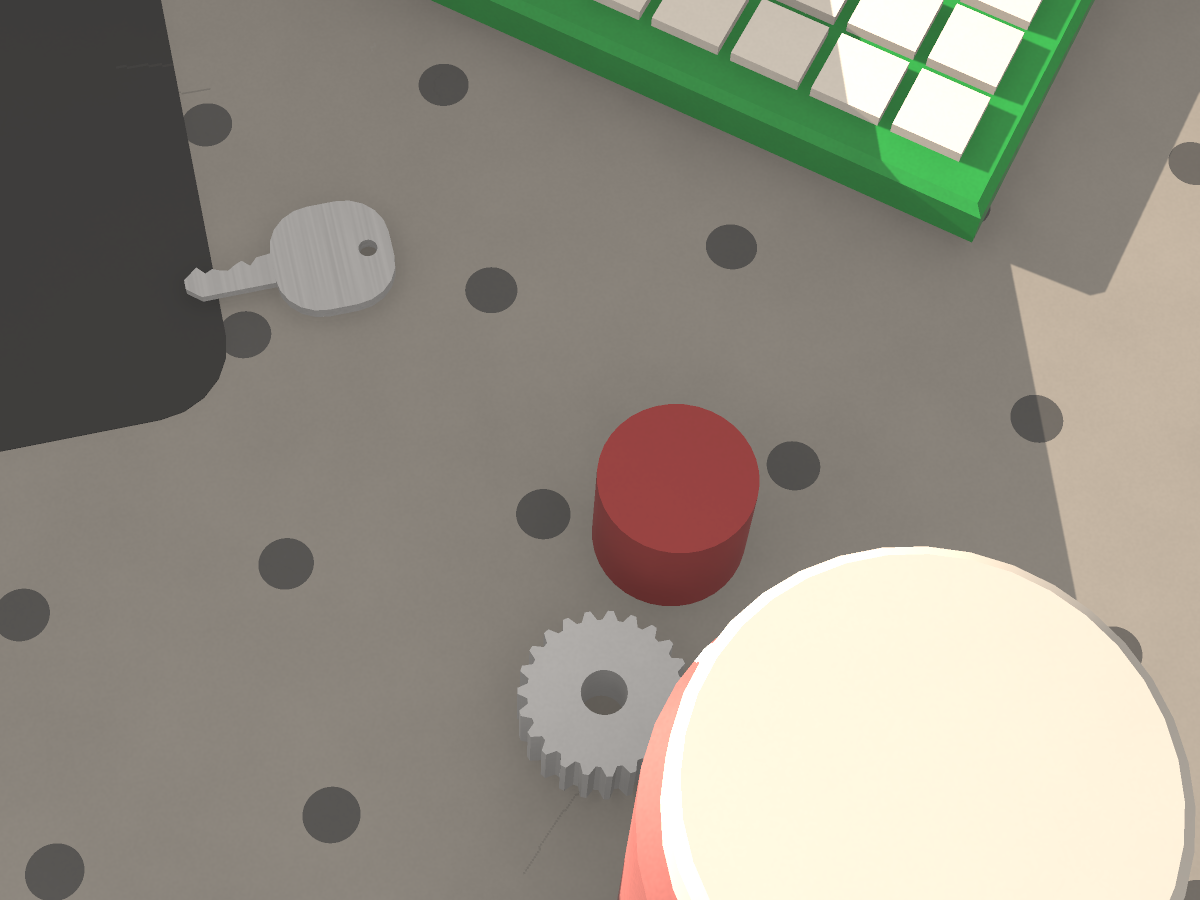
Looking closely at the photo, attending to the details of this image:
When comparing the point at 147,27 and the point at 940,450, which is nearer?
the point at 940,450

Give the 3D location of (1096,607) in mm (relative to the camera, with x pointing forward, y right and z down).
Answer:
(458, 100, 32)

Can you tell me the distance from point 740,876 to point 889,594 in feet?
0.153

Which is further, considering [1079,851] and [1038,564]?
[1038,564]

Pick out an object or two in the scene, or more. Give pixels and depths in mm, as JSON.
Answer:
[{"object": "key", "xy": [314, 262], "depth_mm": 481}, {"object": "cap", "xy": [673, 504], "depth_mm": 433}]

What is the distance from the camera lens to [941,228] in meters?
0.490

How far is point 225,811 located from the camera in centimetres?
43.5

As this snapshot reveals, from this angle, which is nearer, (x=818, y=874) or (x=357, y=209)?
(x=818, y=874)

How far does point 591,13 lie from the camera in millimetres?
496

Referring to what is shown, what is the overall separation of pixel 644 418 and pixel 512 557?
0.042 meters

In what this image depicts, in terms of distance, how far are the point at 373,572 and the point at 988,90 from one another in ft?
0.551

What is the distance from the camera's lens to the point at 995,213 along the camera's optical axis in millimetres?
495

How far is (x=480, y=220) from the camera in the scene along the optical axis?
49.0cm

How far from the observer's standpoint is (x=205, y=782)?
1.433 ft

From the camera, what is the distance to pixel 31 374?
1.545 feet

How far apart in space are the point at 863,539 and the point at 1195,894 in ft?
0.308

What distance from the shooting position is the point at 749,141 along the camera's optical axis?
1.632 feet

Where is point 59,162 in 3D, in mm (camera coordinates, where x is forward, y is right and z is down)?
(492, -117, -62)
